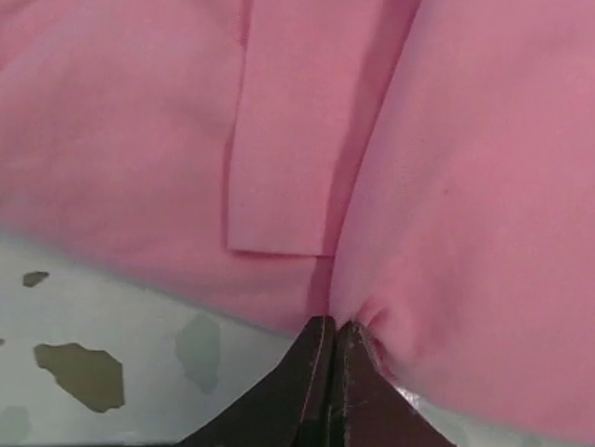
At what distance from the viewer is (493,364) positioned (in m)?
0.157

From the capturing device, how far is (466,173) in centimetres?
15.4

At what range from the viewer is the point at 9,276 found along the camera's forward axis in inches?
5.95

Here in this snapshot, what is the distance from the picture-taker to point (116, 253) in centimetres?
14.9

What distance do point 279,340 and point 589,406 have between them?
95 mm

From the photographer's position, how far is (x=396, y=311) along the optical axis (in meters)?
0.152

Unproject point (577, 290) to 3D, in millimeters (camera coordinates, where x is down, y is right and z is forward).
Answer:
(20, 82, 161)

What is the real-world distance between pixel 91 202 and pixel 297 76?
0.060 m

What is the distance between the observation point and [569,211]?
16.0 cm

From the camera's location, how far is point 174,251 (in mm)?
150

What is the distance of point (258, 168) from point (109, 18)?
0.050 meters

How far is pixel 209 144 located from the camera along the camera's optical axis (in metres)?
0.151

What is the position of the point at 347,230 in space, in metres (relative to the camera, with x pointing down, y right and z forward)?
(0.002, 0.014, 0.152)

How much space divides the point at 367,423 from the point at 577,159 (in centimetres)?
11.6

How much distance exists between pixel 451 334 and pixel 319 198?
52 millimetres

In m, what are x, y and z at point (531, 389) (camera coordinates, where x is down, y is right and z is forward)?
(0.048, 0.068, 0.160)

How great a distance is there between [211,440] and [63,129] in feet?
0.309

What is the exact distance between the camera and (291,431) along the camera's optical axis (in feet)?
0.261
